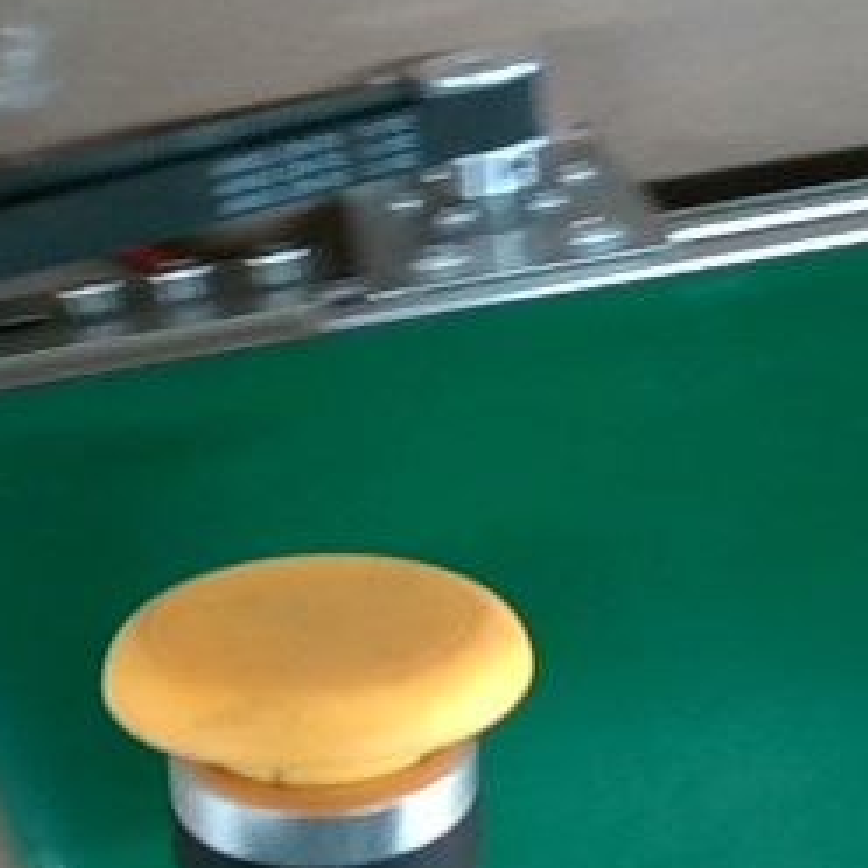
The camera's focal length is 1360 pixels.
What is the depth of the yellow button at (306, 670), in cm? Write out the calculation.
Actual size: about 4.0 cm
Edge pixels: (106, 670), (530, 670)
Size in the image = 530 - 106 = 424 px
Distance from the camera = focal length * actual size / size in the image = 1360 * 4.0 / 424 = 12.8 cm
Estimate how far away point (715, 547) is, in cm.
23.0
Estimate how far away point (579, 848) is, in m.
0.258
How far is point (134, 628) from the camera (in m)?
0.134
